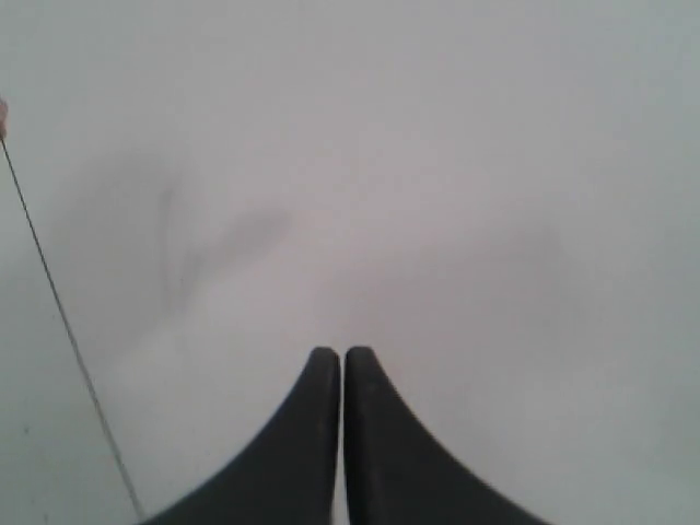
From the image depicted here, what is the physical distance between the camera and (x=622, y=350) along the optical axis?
1.996ft

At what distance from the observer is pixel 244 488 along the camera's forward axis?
0.066m

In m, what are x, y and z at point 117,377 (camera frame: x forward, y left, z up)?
(0.784, 0.333, -0.199)

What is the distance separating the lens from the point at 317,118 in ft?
2.627

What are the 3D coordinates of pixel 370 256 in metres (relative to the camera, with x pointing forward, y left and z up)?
(0.724, -0.029, -0.022)

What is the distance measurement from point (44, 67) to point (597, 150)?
0.920m

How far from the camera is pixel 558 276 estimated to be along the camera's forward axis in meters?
0.649

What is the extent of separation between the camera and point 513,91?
725 mm

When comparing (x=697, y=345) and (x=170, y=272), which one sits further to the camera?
(x=170, y=272)

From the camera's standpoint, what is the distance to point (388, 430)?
0.082 m

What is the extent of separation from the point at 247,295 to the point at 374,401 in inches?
27.09

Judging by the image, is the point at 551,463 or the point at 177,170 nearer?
the point at 551,463

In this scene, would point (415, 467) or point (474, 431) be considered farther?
point (474, 431)

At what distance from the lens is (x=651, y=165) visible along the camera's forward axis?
653mm

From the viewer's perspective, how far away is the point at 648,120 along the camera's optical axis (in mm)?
669

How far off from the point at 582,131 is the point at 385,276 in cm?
30.9

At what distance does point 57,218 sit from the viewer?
88.3 cm

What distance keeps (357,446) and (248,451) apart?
16mm

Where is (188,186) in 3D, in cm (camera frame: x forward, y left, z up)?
(83.3, 24.7, 8.3)

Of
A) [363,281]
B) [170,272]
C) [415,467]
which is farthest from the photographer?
[170,272]

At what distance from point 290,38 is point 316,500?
2.808 ft

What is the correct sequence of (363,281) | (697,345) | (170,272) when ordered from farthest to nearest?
(170,272)
(363,281)
(697,345)

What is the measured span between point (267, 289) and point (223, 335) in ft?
0.291
